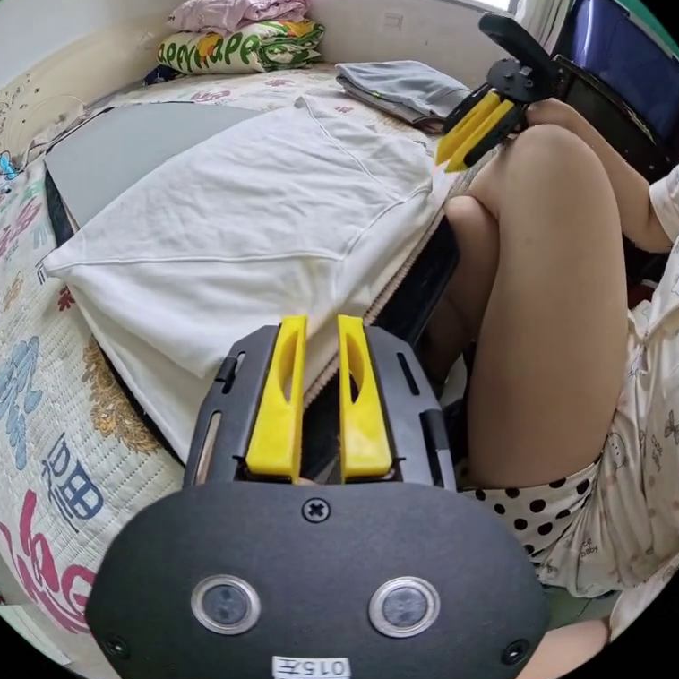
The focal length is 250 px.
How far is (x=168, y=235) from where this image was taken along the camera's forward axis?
0.856ft

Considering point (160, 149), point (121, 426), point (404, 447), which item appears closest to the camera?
point (404, 447)

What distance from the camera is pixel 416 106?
509 mm

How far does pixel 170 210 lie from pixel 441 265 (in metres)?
0.387

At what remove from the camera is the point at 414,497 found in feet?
0.174

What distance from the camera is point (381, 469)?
6.6 centimetres

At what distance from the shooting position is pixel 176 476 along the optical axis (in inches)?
7.82

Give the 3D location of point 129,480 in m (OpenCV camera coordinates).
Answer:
(-0.212, 0.153, 0.182)

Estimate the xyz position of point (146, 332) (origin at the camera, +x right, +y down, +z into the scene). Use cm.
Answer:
(-19.4, -0.2, 20.9)

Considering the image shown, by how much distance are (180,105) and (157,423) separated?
3.278ft

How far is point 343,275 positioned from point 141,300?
0.229 meters

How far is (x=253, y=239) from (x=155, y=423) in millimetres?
225

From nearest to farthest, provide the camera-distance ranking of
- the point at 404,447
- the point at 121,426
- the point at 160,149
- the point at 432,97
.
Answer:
the point at 404,447, the point at 121,426, the point at 160,149, the point at 432,97

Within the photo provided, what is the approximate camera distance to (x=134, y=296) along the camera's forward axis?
225 mm

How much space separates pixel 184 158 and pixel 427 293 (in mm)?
469

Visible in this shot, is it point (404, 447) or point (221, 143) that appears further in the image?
point (221, 143)

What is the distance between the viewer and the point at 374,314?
277 millimetres

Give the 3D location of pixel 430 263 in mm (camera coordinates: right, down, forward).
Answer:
(125, -101, 323)

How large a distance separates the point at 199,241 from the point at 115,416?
230 mm

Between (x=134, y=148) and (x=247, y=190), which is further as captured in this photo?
(x=134, y=148)

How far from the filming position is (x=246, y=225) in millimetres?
277

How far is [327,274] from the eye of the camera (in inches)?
9.84

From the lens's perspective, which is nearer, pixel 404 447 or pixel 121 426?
pixel 404 447
